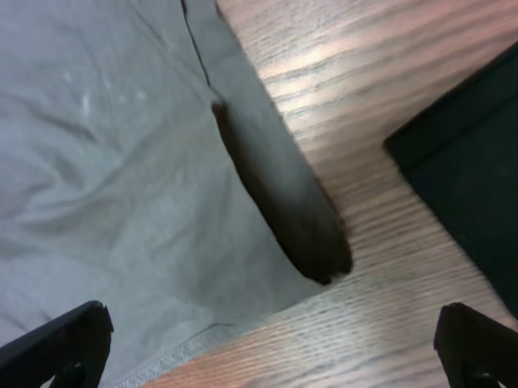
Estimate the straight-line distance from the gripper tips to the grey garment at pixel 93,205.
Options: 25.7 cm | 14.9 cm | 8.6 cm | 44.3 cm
14.9 cm
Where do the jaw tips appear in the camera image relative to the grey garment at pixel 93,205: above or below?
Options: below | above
below
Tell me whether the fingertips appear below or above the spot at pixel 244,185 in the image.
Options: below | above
below
